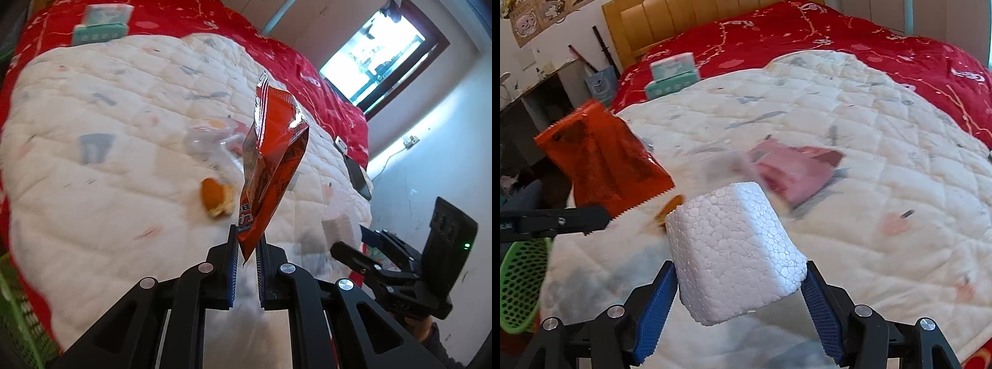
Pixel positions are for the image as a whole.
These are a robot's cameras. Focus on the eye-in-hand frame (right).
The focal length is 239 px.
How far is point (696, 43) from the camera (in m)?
1.129
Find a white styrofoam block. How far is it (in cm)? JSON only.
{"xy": [734, 251], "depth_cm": 10.4}
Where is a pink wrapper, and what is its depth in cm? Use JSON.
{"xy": [792, 172], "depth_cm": 22.8}
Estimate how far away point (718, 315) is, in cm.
9.3
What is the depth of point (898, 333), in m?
0.063
